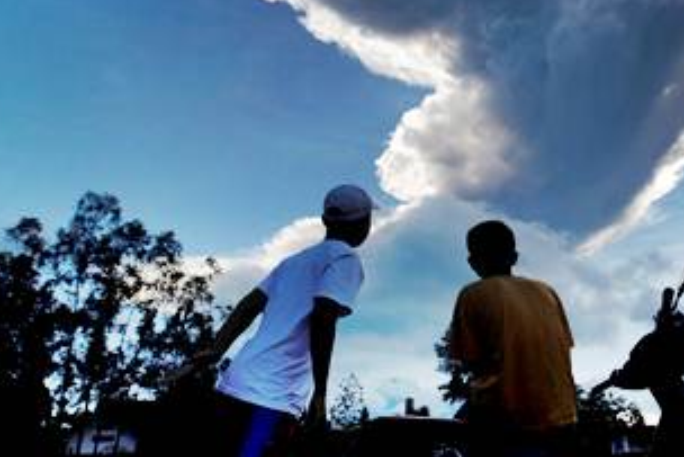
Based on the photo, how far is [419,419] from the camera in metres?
3.80

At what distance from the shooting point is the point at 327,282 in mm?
3842

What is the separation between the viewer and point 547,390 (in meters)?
3.82

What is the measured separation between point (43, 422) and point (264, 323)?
146 feet

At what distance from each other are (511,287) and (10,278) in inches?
2173

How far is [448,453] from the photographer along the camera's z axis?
3.86 m

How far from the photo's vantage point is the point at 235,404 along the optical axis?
3.82m

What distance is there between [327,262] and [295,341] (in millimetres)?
437

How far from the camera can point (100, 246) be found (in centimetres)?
5332

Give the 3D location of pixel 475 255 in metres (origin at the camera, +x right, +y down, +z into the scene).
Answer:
(0.82, 0.17, 4.35)

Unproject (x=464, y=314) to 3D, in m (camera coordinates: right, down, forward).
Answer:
(0.70, 0.49, 4.06)

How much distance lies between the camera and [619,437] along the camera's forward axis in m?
4.13

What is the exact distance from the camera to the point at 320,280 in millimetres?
3897

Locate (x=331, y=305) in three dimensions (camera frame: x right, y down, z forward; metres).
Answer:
(-0.04, 0.40, 3.81)

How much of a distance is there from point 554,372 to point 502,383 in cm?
30

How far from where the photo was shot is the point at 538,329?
3.92 meters

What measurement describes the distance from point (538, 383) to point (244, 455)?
5.08ft

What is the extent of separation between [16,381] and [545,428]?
4915cm
